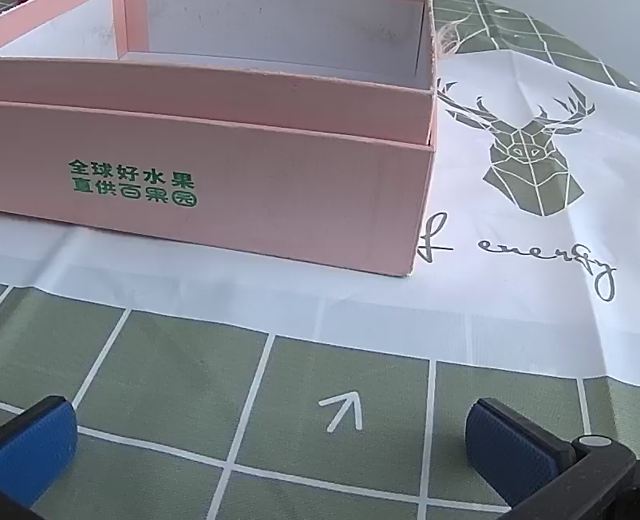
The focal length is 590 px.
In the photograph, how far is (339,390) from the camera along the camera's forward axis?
165mm

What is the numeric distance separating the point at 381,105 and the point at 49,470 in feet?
0.43

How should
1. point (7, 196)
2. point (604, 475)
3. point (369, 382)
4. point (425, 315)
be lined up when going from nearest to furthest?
point (604, 475), point (369, 382), point (425, 315), point (7, 196)

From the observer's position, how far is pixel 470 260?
0.21 meters

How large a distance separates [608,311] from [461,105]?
173 mm

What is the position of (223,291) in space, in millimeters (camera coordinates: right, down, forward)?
(-32, 10, 194)

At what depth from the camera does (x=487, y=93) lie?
13.51 inches

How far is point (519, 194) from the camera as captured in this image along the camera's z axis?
0.829 ft

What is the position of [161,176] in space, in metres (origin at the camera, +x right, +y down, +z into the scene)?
(-0.053, -0.028, 0.195)

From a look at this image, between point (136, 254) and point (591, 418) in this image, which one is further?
point (136, 254)

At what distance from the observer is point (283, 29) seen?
1.141ft

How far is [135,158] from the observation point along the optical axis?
191 mm

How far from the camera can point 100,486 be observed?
134 mm

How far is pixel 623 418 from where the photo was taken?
159mm

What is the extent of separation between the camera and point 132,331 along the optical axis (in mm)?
178

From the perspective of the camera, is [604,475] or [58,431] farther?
[58,431]

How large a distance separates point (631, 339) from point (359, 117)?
0.391 feet

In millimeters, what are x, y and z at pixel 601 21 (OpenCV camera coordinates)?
(641, -530, 1155)

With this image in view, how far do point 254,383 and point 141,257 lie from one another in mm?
70

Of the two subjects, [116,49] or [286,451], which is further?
[116,49]

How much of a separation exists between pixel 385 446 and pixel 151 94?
4.99 inches

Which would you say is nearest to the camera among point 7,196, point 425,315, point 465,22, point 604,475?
point 604,475

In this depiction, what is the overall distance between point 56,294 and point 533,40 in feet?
1.40
